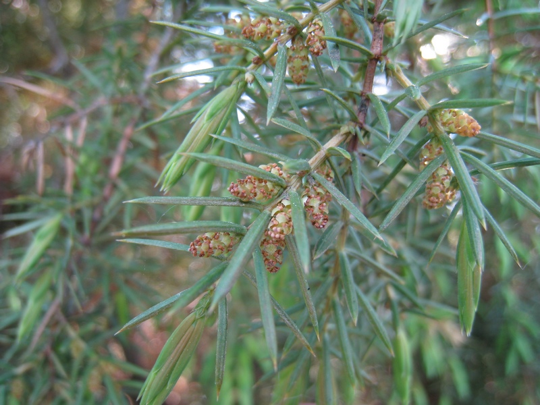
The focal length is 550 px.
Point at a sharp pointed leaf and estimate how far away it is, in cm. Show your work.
Pixel: (265, 306)
Edges: (257, 248), (275, 369)
Apparent size = √((275 − 257)² + (369 − 248)²) = 122 px
Real size ≈ 1.4 cm
Distance = focal length × real size / apparent size = 550 × 1.4 / 122 = 6.3 cm
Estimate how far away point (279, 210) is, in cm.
6.7
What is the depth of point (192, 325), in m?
0.07
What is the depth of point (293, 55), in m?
0.08
